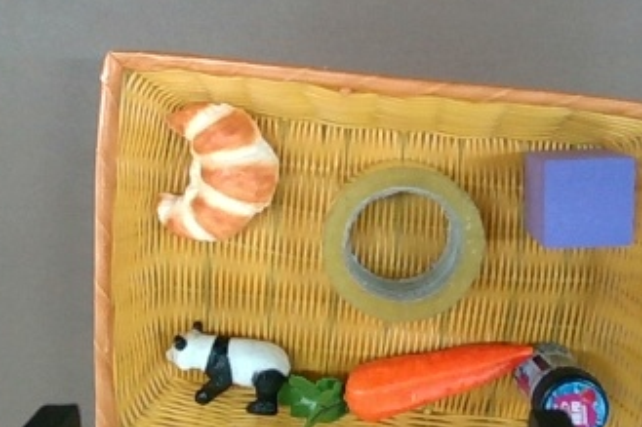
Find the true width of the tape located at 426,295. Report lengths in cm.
11.1 cm
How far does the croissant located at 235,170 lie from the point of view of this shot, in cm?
51.7 cm
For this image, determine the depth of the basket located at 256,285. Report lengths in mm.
577 mm
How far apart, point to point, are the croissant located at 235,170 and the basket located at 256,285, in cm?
10.6 cm
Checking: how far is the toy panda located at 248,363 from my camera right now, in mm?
552 mm
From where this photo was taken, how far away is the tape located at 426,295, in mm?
534 mm
